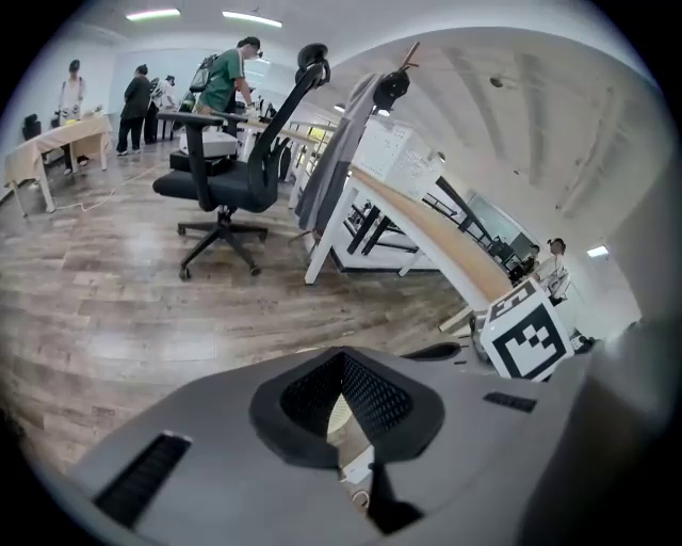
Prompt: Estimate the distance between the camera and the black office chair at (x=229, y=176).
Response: 63cm, roughly.

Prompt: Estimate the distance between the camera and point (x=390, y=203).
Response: 48cm, roughly.

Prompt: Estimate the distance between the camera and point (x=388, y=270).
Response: 160cm, roughly.

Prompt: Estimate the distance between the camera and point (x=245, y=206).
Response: 64cm, roughly.

